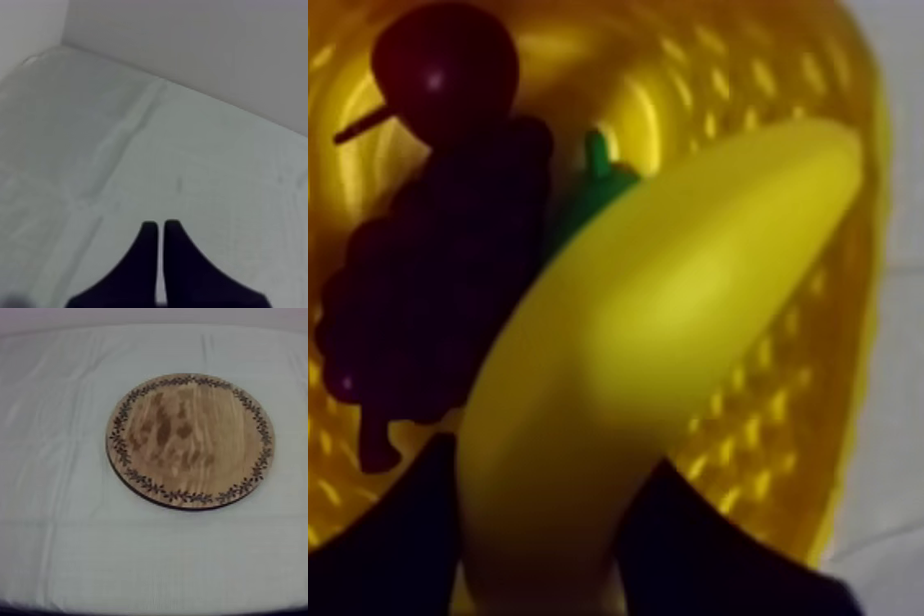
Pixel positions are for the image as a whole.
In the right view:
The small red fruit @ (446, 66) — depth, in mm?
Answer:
~170mm
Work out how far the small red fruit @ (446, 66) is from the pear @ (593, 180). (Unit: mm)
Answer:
~69mm
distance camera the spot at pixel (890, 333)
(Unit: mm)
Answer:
~285mm
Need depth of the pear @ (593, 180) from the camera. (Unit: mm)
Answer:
~219mm
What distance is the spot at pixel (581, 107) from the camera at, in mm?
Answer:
~221mm
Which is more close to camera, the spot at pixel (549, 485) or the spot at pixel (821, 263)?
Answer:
The spot at pixel (549, 485)
